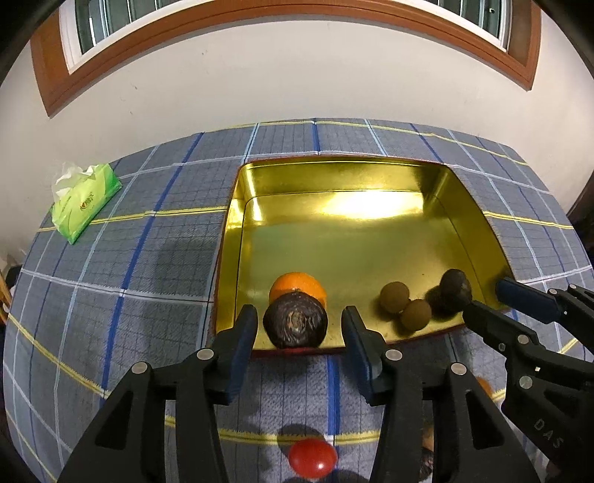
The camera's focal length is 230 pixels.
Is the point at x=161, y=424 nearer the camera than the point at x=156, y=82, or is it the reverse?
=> the point at x=161, y=424
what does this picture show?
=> black robot grippers reaching toward a gold tray with an orange and some dark, round fruit-like items on a plaid-covered table.
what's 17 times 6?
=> 102
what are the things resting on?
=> a table with a plaid cloth
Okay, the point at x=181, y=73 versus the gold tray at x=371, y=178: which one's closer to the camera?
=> the gold tray at x=371, y=178
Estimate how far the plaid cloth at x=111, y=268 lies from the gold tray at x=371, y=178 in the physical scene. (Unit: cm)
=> 32.3 cm
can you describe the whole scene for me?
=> a shiny gold tray sits on a table covered with a blue-grey plaid cloth, holding an orange and several dark or brown round items. a red round item lies in front of the tray, and a green and white packet of tissues is off to the left. black gripper fingers reach in from the bottom and right, and there's a pale wall with a wood-framed window behind.
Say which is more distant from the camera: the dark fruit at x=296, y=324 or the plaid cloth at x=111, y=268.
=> the plaid cloth
